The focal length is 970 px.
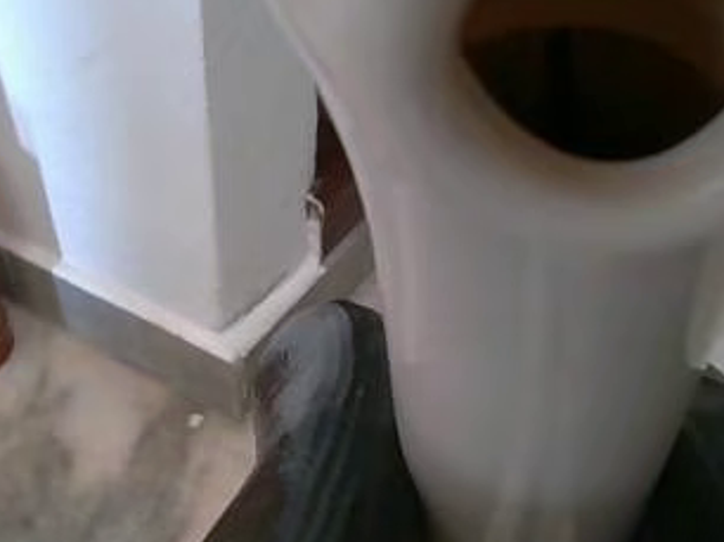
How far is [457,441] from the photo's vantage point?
6.6 centimetres

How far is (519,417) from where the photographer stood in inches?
2.46

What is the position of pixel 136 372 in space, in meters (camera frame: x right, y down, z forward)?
(-0.233, 0.106, 1.018)

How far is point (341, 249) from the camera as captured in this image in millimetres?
1020

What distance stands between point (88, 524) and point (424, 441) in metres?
0.891

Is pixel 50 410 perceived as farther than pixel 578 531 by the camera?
Yes

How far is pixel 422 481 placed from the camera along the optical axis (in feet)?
0.236

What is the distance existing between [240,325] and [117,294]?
0.133 meters

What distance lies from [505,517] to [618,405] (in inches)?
0.56

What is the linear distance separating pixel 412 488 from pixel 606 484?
0.014 metres

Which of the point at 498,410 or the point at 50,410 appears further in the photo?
the point at 50,410

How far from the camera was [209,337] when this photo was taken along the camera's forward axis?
933mm

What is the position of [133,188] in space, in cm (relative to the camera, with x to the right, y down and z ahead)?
(-19.7, -7.1, 85.9)

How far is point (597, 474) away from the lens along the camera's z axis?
0.066m

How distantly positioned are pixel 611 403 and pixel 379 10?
33 millimetres

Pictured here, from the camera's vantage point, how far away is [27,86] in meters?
0.856

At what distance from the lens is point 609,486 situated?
0.068 m

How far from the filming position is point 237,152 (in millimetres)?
805

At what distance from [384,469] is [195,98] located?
706 mm

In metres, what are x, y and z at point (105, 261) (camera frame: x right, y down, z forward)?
(-0.247, -0.009, 0.955)

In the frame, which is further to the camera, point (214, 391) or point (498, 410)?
point (214, 391)
